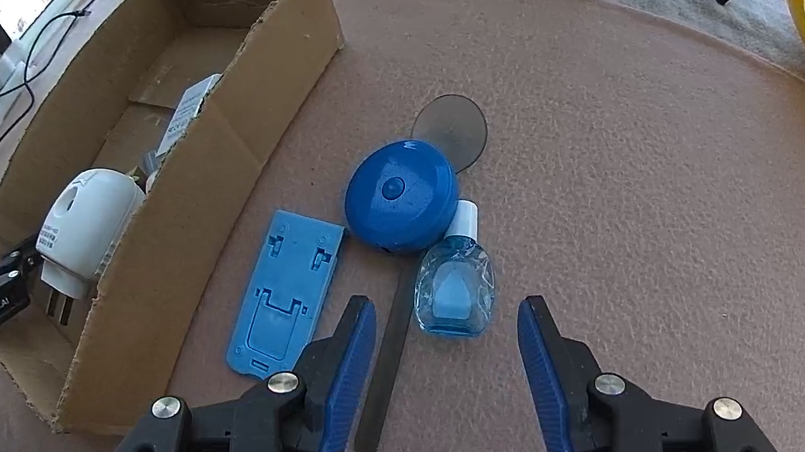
Assess: is the small blue bottle narrow enough for a finger spread of 0.01m?
[a] No
[b] Yes
-> a
In comparison with the cardboard box near (171, 242), is the small blue bottle positioned left or right in the photo?
[a] left
[b] right
-> b
